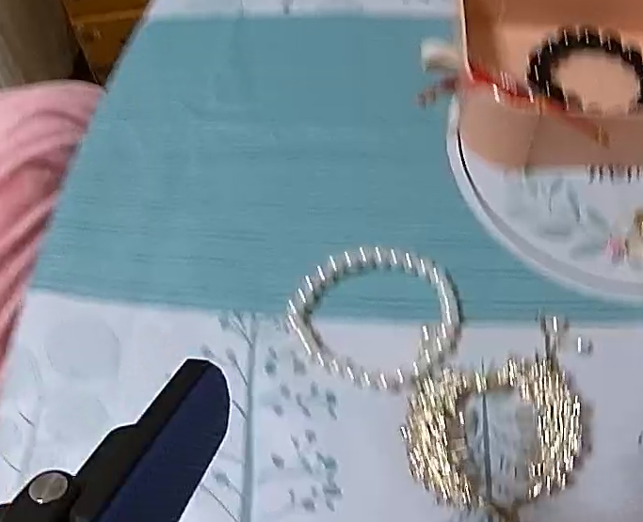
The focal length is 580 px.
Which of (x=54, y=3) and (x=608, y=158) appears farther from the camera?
(x=54, y=3)

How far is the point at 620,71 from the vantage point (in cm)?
32.3

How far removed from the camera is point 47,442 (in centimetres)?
25.2

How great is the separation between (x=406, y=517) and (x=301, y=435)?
2.18 inches

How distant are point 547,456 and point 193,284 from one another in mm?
182

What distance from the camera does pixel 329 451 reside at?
0.236 metres

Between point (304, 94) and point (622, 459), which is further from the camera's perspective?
point (304, 94)

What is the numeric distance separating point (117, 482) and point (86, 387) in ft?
0.671

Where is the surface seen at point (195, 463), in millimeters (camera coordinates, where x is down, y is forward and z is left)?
(38, 103, 25)

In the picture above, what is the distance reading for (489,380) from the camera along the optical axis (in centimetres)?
23.7

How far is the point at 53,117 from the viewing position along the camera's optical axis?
1.838 ft

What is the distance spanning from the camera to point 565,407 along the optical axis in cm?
22.6

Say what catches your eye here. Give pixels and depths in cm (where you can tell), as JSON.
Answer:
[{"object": "round white plate", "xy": [533, 228], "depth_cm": 27.6}, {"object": "pearl bracelet", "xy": [375, 314]}, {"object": "gold chain bracelet", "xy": [497, 429]}, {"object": "black bead bracelet", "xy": [594, 66]}]

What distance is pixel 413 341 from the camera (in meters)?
0.255

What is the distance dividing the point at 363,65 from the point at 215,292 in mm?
173

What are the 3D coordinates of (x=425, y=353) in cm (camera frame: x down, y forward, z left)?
(4.1, 25.0, -4.4)

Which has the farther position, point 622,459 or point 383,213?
point 383,213

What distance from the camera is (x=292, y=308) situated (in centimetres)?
26.6
